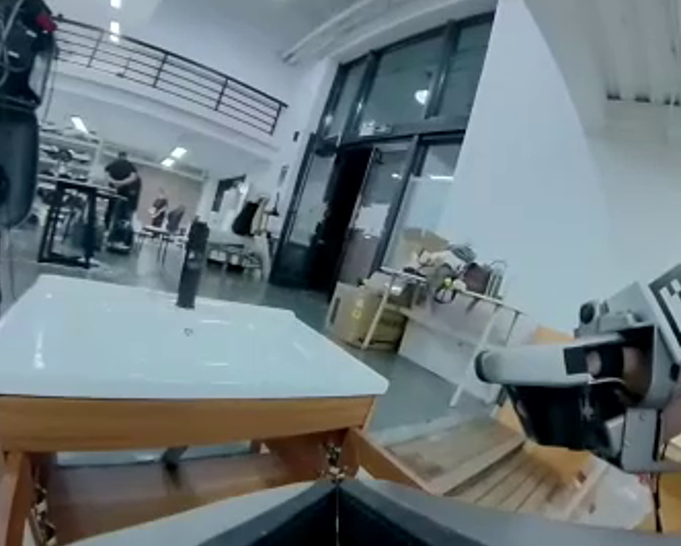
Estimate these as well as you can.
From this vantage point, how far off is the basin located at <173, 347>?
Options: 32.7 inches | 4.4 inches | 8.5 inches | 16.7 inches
16.7 inches
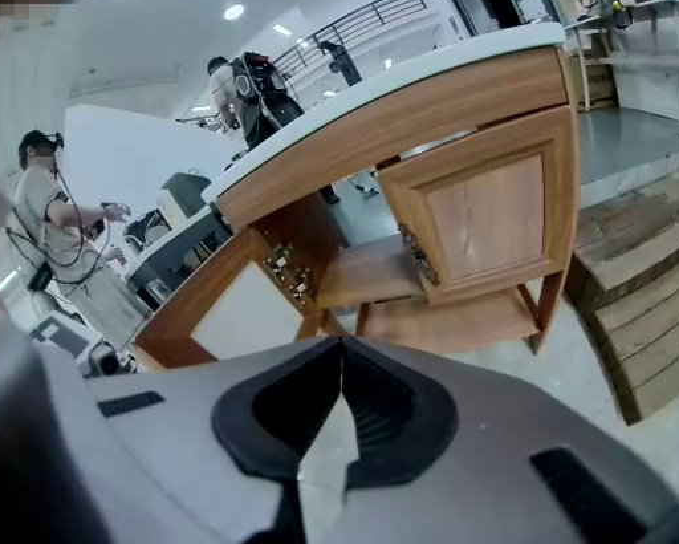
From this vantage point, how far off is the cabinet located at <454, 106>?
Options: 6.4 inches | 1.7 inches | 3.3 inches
6.4 inches
